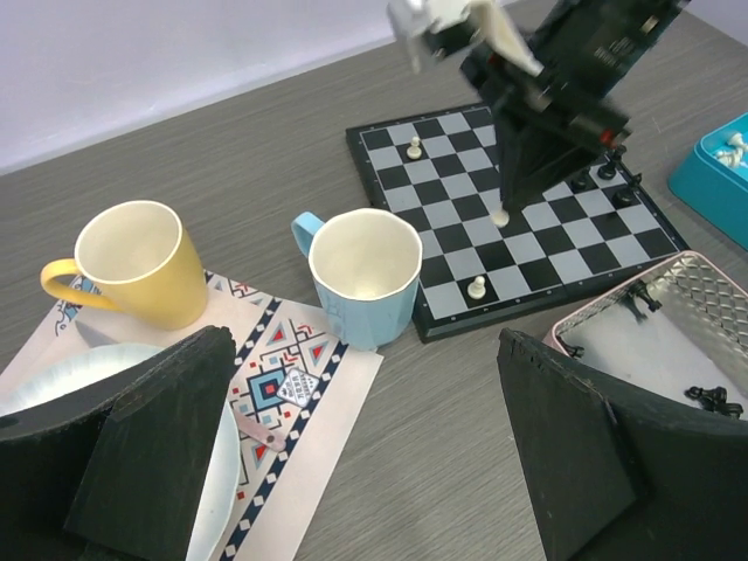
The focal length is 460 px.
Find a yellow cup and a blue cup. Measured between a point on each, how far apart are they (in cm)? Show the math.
Yellow cup: pixel (136, 251), depth ≈ 40.0 cm
Blue cup: pixel (365, 254), depth ≈ 38.9 cm
Difference across the image ≈ 20.1 cm
Depth difference = 40.0 - 38.9 = 1.1 cm
Straight-line distance = sqrt(difference across the image^2 + depth difference^2) = sqrt(20.1^2 + 1.1^2) = 20.1 cm
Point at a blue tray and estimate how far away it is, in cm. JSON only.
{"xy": [713, 187], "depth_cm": 46.3}
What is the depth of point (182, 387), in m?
0.110
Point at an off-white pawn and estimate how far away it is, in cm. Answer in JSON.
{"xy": [476, 289], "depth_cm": 41.5}
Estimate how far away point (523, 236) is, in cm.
45.6
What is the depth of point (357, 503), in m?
0.347
